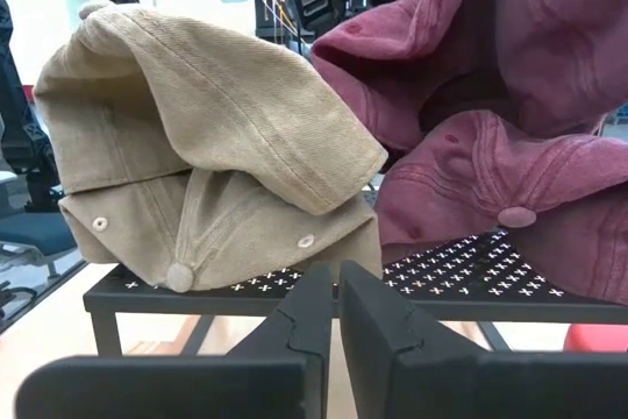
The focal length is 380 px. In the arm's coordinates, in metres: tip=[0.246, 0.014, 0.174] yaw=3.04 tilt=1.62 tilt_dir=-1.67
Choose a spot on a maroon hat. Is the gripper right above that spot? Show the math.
Maroon hat: pixel (578, 190)
Going straight down, the gripper lands: below the image
Gap right in the image ≈ 0.136 m
Gap up in the image ≈ 0.095 m
Image right, in the arm's axes = (cos(yaw), sin(yaw)) = (cos(3.04), sin(3.04)) = (-0.995, 0.101)
Image up, in the arm's axes = (-sin(yaw), cos(yaw)) = (-0.101, -0.995)
Move = gap right × image right + gap up × image up = 0.136 × (-0.995, 0.101) + 0.095 × (-0.101, -0.995) = (-0.145, -0.081) m
Goal = tip + move = (0.246, 0.014) + (-0.145, -0.081) = (0.101, -0.067) m
Length of the move = √((-0.145)² + (-0.081)²) = 0.166 m
Lined up (within 0.02 m)? 0.166 ≥ 0.02, so no
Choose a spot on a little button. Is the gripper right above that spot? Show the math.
Little button: pixel (516, 217)
Going straight down, the gripper lands: below the image
Gap right in the image ≈ 0.119 m
Gap up in the image ≈ 0.118 m
Image right, in the arm's axes = (cos(yaw), sin(yaw)) = (cos(3.04), sin(3.04)) = (-0.995, 0.101)
Image up, in the arm's axes = (-sin(yaw), cos(yaw)) = (-0.101, -0.995)
Move = gap right × image right + gap up × image up = 0.119 × (-0.995, 0.101) + 0.118 × (-0.101, -0.995) = (-0.130, -0.105) m
Goal = tip + move = (0.246, 0.014) + (-0.130, -0.105) = (0.116, -0.091) m
Length of the move = √((-0.130)² + (-0.105)²) = 0.167 m
Lined up (within 0.02 m)? 0.167 ≥ 0.02, so no
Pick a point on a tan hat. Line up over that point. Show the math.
Tan hat: pixel (219, 157)
Going straight down, the gripper lands: below the image
Gap right in the image ≈ -0.052 m
Gap up in the image ≈ 0.087 m
Image right, in the arm's axes = (cos(yaw), sin(yaw)) = (cos(3.04), sin(3.04)) = (-0.995, 0.101)
Image up, in the arm's axes = (-sin(yaw), cos(yaw)) = (-0.101, -0.995)
Move = gap right × image right + gap up × image up = -0.052 × (-0.995, 0.101) + 0.087 × (-0.101, -0.995) = (0.043, -0.092) m
Goal = tip + move = (0.246, 0.014) + (0.043, -0.092) = (0.289, -0.078) m
Length of the move = √(0.043² + (-0.092)²) = 0.102 m
Lined up to begin with (within 0.02 m)? 0.102 ≥ 0.02, so no
